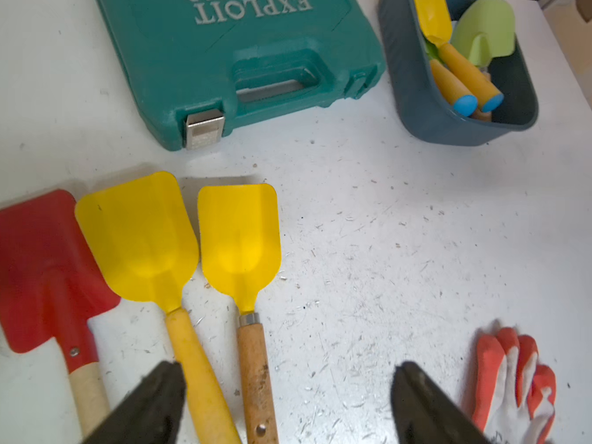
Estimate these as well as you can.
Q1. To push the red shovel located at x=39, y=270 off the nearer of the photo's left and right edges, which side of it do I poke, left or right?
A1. right

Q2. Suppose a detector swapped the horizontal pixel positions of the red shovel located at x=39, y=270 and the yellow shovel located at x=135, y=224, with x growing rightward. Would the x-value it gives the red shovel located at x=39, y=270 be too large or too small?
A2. too large

